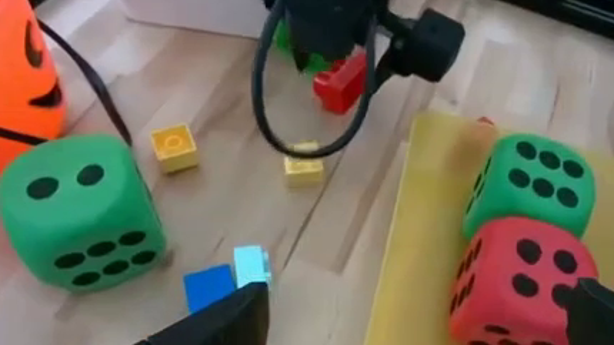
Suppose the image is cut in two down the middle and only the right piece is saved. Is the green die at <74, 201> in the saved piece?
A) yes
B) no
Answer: B)
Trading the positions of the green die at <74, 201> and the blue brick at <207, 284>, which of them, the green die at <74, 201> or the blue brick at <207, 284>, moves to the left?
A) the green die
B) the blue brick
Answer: B)
